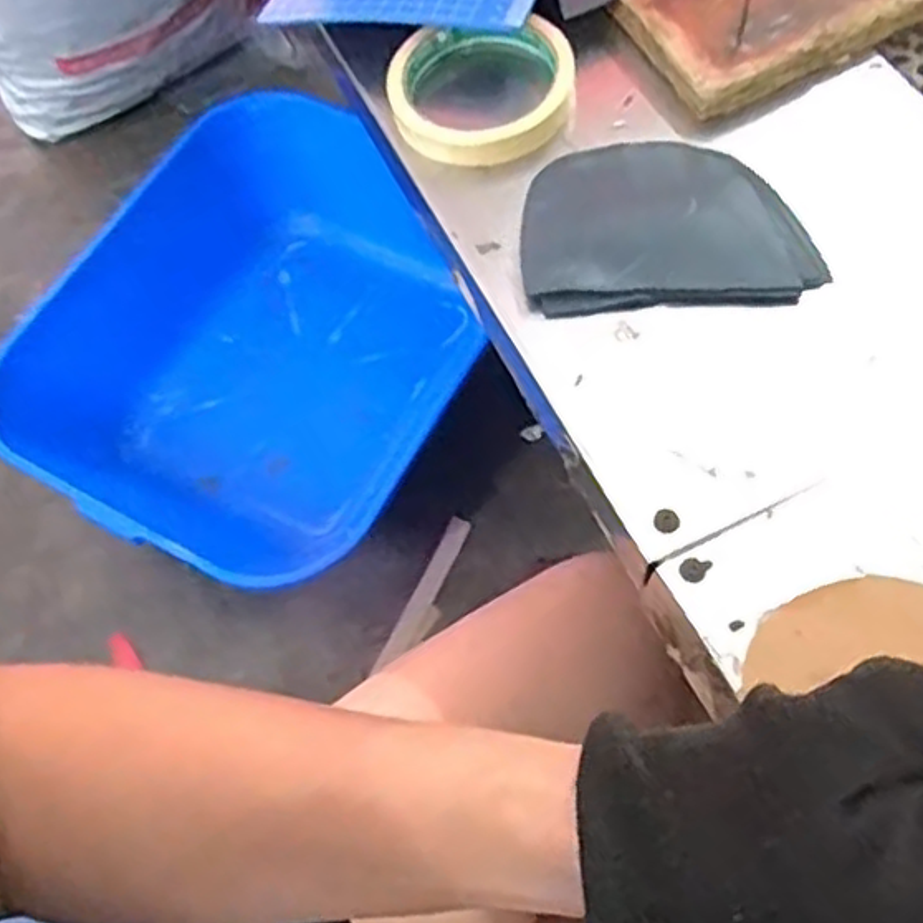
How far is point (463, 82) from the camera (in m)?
0.451
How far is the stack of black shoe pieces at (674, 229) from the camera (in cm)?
42.9
